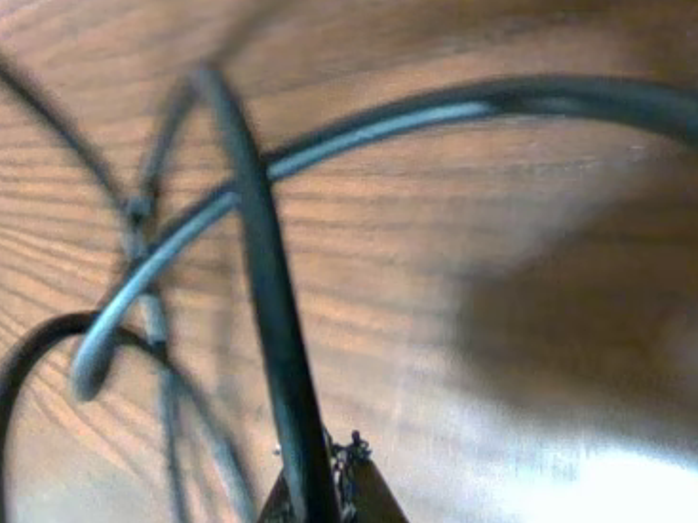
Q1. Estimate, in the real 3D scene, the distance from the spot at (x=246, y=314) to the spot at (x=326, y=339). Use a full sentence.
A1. The spot at (x=246, y=314) and the spot at (x=326, y=339) sit about 2.6cm from each other.

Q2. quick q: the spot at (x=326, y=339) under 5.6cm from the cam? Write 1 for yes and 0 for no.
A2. 0

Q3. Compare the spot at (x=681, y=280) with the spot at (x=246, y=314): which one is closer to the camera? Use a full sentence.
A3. Between the spot at (x=681, y=280) and the spot at (x=246, y=314), the one more in the foreground is the spot at (x=681, y=280).

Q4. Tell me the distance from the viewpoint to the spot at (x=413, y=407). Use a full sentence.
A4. From the viewpoint of this photo, the spot at (x=413, y=407) is 11.3cm away.

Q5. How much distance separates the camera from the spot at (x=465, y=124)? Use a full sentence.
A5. From the viewpoint of this photo, the spot at (x=465, y=124) is 9.2cm away.

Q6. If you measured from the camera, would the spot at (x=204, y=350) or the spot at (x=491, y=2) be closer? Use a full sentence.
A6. For the spot at (x=204, y=350) versus the spot at (x=491, y=2), closer to the camera is the spot at (x=491, y=2).

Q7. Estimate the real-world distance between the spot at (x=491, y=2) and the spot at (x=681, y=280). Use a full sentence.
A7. From the spot at (x=491, y=2) to the spot at (x=681, y=280) it is 4.3cm.

